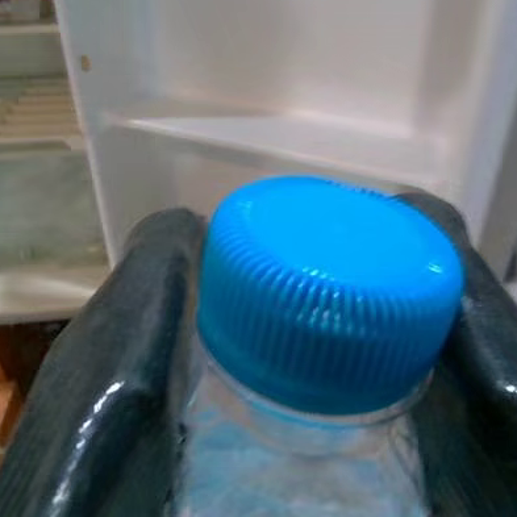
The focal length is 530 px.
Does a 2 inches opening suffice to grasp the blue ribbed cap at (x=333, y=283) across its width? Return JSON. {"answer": true}
